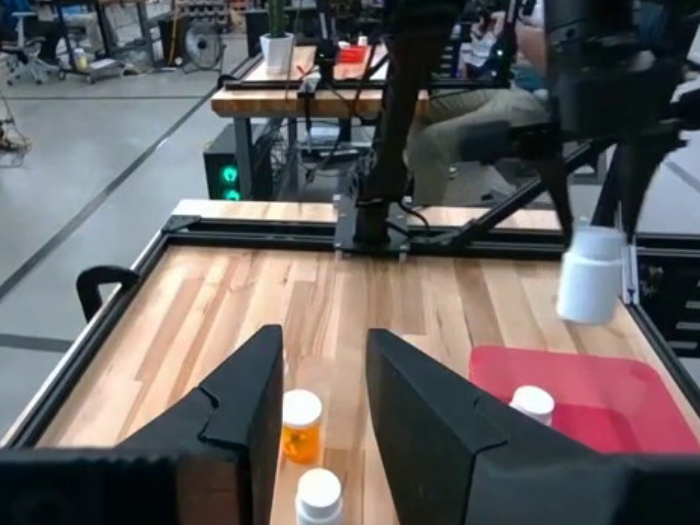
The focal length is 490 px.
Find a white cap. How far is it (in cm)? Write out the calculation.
Pixel: (318, 489)
Endpoints: (297, 493), (340, 493)
Size in the image = 340 - 297 = 43 px
Physical size ≈ 3.6 cm
Depth = focal length · physical size / size in the image = 490 · 3.6 / 43 = 41.0 cm
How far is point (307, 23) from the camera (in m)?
2.367
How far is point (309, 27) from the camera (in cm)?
236.6
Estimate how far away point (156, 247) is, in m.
0.872
